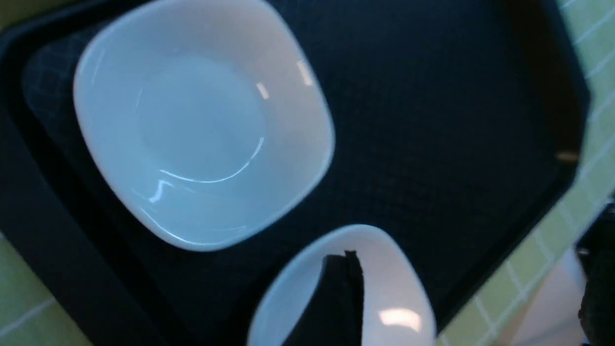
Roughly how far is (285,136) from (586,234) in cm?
36.9

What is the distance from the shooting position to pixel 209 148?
0.248 meters

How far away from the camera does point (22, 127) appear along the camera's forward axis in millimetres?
202

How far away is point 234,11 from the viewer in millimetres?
232

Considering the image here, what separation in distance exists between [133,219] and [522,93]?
1.081 feet

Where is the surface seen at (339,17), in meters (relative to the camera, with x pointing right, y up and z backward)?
(0.021, 0.103, -0.298)

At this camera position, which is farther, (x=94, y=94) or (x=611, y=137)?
(x=611, y=137)

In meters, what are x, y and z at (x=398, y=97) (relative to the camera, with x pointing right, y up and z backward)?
(0.065, 0.054, -0.320)

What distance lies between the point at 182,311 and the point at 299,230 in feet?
0.271

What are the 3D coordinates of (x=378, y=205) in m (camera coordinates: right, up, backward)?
(0.049, -0.023, -0.310)

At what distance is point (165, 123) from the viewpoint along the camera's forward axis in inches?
9.32

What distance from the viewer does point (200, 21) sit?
22.9cm

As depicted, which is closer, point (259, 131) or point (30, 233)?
point (30, 233)

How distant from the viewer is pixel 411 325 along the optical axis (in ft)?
0.988

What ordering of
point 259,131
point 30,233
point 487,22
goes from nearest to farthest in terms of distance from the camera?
point 30,233
point 259,131
point 487,22

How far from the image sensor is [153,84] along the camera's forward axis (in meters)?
0.232

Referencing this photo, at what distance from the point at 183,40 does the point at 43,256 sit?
4.77 inches

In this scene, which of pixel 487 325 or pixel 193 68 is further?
pixel 487 325

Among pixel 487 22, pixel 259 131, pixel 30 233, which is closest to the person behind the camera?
pixel 30 233

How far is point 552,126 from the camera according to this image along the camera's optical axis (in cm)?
40.8

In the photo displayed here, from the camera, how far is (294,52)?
0.248 meters

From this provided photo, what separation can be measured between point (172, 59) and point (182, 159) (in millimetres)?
52

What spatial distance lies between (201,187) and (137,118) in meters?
0.048
